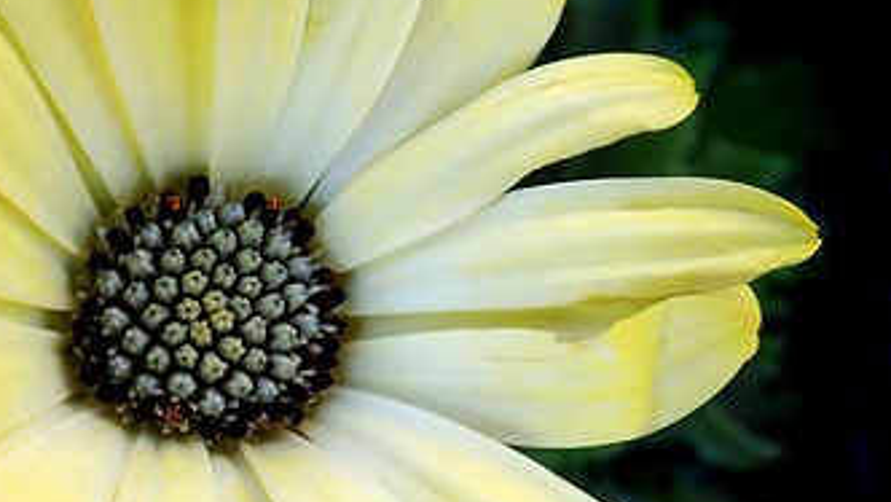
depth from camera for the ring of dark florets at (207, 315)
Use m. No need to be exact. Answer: approximately 0.17 metres
